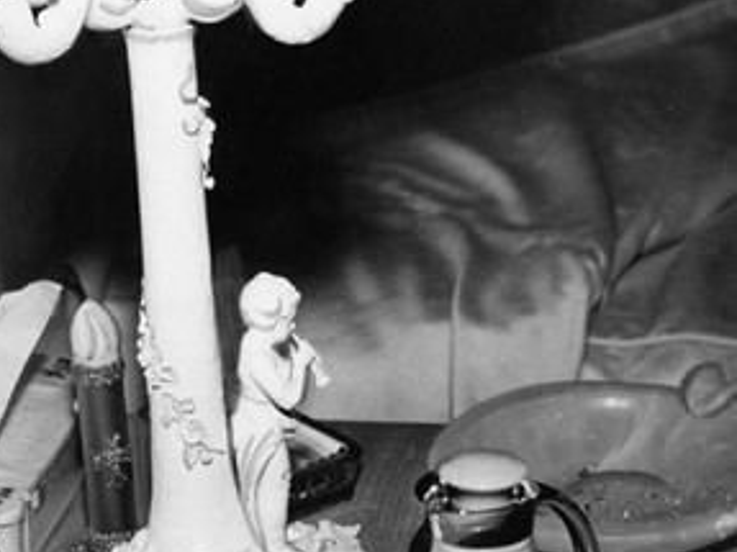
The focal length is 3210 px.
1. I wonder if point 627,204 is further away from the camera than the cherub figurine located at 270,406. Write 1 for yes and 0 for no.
1
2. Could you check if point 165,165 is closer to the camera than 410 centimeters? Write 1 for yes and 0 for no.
1
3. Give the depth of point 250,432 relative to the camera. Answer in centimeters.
195.1 centimeters.
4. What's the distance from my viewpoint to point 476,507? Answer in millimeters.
1749 millimeters.
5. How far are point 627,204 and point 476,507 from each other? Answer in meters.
0.762 meters.
